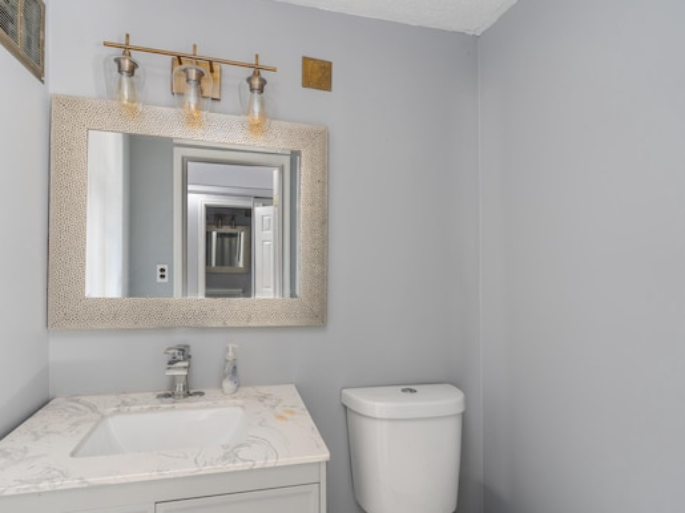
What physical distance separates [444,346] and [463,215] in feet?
1.80

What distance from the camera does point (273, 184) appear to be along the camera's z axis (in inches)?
56.6

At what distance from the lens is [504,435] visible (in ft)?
4.98

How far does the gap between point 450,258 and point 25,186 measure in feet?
4.94

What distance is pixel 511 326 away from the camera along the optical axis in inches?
59.3

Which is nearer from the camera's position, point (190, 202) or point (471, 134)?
point (190, 202)

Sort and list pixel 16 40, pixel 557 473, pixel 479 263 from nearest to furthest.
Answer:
pixel 16 40 < pixel 557 473 < pixel 479 263

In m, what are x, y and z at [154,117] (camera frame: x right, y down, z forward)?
(-0.65, -0.48, 1.30)

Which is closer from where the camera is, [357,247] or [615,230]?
[615,230]

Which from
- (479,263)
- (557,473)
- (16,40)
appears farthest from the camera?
(479,263)

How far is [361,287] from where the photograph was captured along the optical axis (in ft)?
5.00

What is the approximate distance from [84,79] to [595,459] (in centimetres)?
198

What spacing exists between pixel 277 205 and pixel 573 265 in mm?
998

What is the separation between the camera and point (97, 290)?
121cm

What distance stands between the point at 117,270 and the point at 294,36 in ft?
3.55

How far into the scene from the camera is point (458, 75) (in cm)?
170

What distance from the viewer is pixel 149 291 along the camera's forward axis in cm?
127

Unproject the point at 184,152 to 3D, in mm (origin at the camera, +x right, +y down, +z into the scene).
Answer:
(-564, -370, 1337)

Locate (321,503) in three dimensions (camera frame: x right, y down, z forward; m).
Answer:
(-0.05, 0.60, 0.92)

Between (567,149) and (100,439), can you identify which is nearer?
(100,439)

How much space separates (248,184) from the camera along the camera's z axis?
4.64ft

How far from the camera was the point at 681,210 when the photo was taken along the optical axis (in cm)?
98

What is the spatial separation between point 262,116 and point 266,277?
582 millimetres
